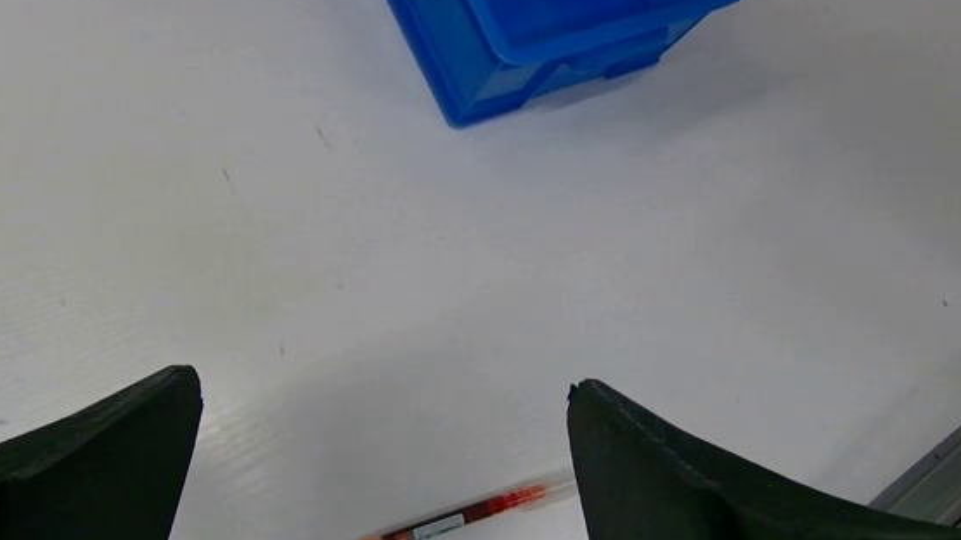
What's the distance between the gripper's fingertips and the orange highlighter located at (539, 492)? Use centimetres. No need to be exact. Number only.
28
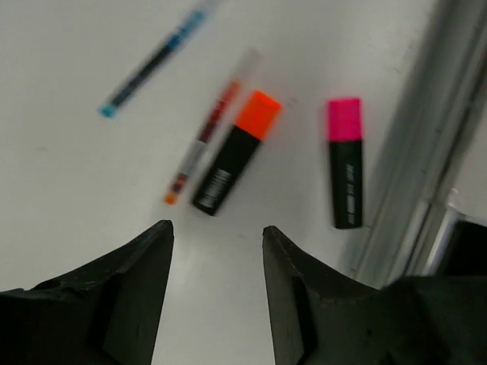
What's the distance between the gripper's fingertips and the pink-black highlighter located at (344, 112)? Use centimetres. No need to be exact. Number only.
16
